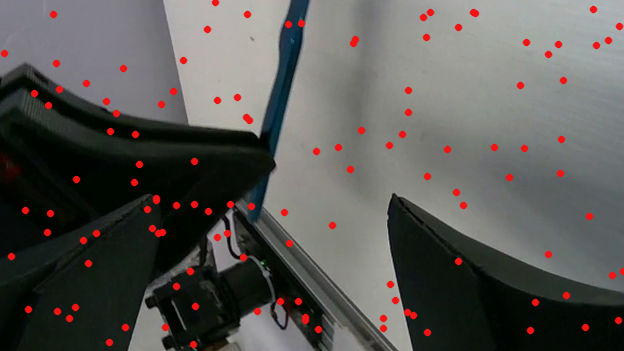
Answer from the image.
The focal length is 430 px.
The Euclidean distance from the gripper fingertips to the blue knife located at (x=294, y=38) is 0.094m.
